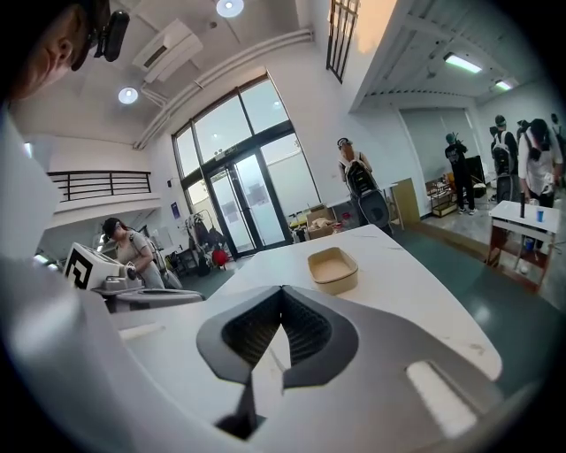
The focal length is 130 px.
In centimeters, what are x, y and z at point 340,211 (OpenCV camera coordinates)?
(96.3, -18.9, 210.3)

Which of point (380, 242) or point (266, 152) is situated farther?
point (266, 152)

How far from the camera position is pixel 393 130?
190.5 cm

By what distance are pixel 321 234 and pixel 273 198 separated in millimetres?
1468

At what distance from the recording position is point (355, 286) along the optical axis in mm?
280

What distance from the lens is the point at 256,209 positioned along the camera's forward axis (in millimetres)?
3101

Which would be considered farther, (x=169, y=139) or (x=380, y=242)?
(x=169, y=139)

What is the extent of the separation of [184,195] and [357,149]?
14.932 feet

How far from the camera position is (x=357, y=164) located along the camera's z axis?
140.2cm

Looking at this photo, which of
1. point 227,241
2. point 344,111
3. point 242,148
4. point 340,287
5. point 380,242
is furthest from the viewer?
point 227,241

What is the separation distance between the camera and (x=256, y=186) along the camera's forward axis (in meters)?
2.992

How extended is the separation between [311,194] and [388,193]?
4.932 ft

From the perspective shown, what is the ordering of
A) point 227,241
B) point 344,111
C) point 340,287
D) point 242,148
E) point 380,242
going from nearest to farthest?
1. point 340,287
2. point 380,242
3. point 344,111
4. point 242,148
5. point 227,241

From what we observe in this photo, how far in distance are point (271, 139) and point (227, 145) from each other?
3.712 ft

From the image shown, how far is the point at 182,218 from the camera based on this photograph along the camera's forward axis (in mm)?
3235

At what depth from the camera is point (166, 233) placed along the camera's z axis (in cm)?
351.8

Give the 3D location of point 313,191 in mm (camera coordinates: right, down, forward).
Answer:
(655, -675, 2757)

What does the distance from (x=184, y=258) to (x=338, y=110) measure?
5459mm

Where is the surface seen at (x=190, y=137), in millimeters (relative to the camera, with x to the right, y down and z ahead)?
(-2722, -2537, 3089)

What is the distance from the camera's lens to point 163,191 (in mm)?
3236

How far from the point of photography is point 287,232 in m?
3.009

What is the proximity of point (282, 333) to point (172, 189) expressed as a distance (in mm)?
4474

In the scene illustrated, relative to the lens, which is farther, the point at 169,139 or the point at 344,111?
the point at 169,139
